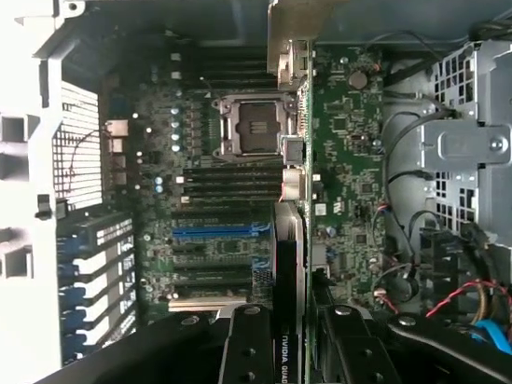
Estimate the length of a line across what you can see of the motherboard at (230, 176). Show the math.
Physical size ≈ 28.8 cm
Endpoints: (126, 184), (380, 167)
Apparent size = √((380 - 126)² + (184 - 167)²) = 255 px
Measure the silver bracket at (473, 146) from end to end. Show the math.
Physical size ≈ 8.6 cm
Endpoints: (421, 146), (511, 146)
Apparent size = 511 - 421 = 90 px
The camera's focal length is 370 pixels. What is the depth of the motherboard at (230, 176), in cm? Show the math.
Distance = focal length · physical size / apparent size = 370 · 28.8 / 255 = 41.8 cm
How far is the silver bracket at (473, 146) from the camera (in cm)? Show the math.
Distance = focal length · physical size / apparent size = 370 · 8.6 / 90 = 35.4 cm
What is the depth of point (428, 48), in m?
0.407
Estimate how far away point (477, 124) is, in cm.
34.6
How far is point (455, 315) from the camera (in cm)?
34.9
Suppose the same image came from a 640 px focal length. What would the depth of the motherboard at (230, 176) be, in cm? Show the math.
Distance = focal length · physical size / apparent size = 640 · 28.8 / 255 = 72.3 cm
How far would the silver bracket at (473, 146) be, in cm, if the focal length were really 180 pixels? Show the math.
Distance = focal length · physical size / apparent size = 180 · 8.6 / 90 = 17.2 cm
